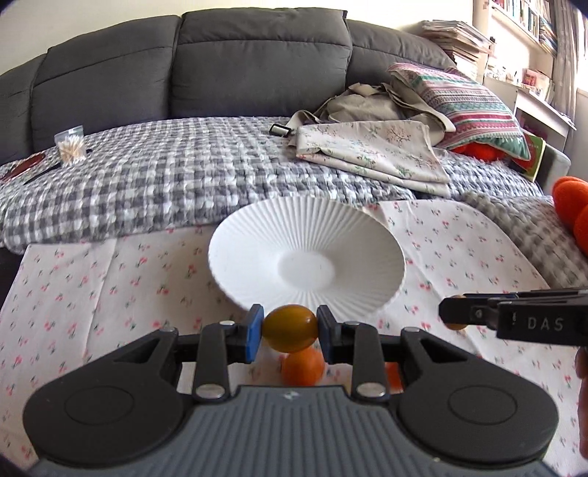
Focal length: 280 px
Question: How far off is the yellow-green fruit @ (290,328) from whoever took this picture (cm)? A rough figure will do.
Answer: The distance from the camera to the yellow-green fruit @ (290,328) is 14 cm.

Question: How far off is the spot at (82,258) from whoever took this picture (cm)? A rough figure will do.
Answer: The distance from the camera to the spot at (82,258) is 31 cm.

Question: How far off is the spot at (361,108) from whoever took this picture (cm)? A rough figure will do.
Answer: The distance from the camera to the spot at (361,108) is 63 cm.

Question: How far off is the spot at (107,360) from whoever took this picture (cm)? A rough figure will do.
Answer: The distance from the camera to the spot at (107,360) is 6 cm.

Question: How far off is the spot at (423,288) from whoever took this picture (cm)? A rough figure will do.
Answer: The distance from the camera to the spot at (423,288) is 31 cm.

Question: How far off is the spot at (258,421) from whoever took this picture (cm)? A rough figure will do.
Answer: The distance from the camera to the spot at (258,421) is 5 cm.

